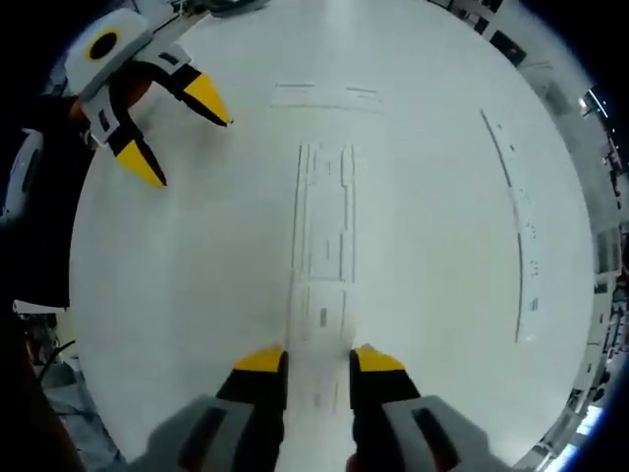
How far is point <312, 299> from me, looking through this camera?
12.9 centimetres
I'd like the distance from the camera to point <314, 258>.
13.3 centimetres
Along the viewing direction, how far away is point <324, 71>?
15.9 centimetres
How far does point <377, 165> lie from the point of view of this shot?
14.3 centimetres
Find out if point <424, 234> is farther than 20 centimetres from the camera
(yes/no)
No
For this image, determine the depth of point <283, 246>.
13.4 centimetres
